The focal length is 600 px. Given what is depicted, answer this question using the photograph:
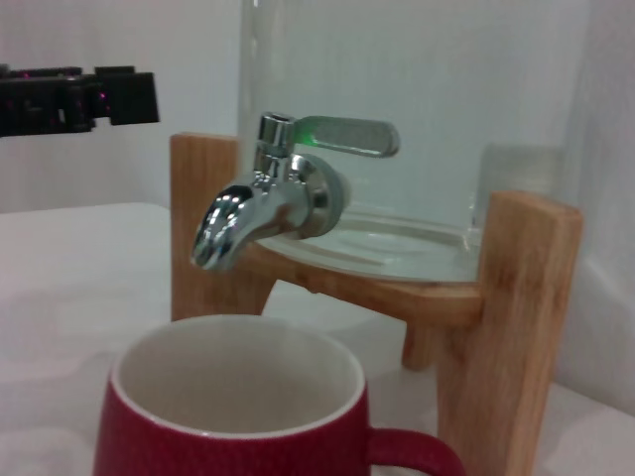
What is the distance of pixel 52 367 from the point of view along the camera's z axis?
1.161 ft

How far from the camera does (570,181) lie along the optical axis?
0.37 m

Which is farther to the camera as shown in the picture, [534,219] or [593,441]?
[593,441]

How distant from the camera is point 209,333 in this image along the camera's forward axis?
0.21m

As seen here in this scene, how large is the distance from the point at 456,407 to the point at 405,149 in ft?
0.37

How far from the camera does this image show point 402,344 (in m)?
0.43

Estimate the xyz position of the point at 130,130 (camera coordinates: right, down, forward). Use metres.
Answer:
(-0.236, -0.134, 0.736)

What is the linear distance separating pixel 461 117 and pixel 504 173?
28 mm

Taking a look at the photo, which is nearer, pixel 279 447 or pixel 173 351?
pixel 279 447

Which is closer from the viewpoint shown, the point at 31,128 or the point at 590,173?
the point at 31,128

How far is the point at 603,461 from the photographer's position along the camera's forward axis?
31.5 centimetres

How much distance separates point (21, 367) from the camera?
1.150 feet

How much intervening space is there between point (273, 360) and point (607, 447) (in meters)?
0.21

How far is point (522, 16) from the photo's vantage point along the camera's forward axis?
0.712 feet

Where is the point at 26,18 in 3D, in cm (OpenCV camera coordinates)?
(-40.1, -29.9, 81.5)

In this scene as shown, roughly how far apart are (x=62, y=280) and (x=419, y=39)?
0.38 m

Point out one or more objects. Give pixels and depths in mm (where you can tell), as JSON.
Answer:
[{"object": "cup", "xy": [234, 426]}, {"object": "faucet", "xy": [273, 193], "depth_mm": 213}]

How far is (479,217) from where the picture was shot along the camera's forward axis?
0.768 ft
